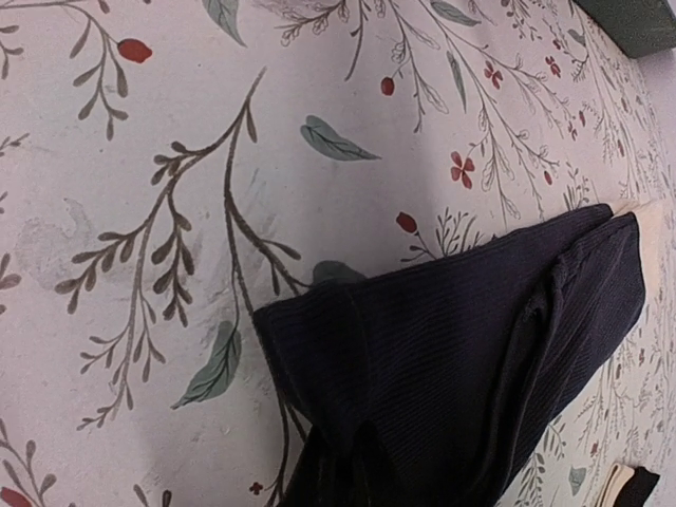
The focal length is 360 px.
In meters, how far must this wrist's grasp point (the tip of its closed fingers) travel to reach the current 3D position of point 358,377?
0.02

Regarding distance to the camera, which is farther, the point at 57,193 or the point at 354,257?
the point at 354,257

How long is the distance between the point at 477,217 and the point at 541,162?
6.2cm

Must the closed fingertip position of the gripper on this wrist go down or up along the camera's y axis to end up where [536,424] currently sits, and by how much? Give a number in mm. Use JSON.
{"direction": "down", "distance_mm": 23}

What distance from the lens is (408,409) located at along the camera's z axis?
104 millimetres

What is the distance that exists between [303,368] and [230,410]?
0.075 feet

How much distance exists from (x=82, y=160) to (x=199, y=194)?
0.110ft

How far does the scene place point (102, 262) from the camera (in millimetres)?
75

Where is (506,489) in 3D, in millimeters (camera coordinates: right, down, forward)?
(75, 108, 126)

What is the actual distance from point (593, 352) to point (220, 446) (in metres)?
0.19

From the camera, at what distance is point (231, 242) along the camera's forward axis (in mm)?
90

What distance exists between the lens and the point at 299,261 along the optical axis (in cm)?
9.8

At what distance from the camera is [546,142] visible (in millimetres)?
162

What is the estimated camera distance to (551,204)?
157 millimetres

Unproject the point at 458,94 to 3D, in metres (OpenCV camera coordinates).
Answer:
(0.049, -0.065, 0.134)

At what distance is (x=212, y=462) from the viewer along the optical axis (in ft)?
0.27

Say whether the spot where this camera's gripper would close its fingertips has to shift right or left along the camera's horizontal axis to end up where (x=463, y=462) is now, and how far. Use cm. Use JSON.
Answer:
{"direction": "right", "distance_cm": 4.5}

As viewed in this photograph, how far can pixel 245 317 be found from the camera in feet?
0.30

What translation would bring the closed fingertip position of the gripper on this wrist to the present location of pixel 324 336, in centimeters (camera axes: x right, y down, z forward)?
(-0.5, -3.0, 0.0)

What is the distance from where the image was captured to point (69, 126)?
72mm

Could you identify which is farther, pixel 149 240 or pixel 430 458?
pixel 430 458

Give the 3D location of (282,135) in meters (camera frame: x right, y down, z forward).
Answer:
(-0.016, -0.033, 0.099)

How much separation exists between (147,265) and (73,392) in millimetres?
39

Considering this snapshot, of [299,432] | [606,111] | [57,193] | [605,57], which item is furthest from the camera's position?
[605,57]

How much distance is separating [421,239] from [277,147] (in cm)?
5.5

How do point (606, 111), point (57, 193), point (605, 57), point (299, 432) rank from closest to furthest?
point (57, 193) < point (299, 432) < point (606, 111) < point (605, 57)

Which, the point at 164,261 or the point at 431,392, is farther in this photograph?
the point at 431,392
